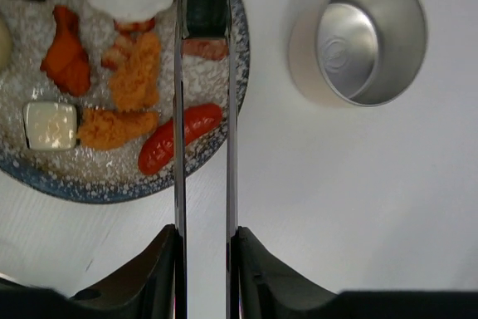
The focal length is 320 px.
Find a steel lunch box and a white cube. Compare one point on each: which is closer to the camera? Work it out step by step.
Steel lunch box: at (370, 46), depth ≈ 35.4 cm
White cube: at (51, 125), depth ≈ 27.3 cm
Compare the depths: 27.3 < 35.4
Answer: white cube
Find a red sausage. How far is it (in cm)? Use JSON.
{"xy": [159, 148], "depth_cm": 29.4}
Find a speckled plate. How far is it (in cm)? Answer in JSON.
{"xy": [56, 187], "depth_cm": 29.8}
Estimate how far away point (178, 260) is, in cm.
10.2
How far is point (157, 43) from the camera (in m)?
0.278
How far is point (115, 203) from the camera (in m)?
0.309
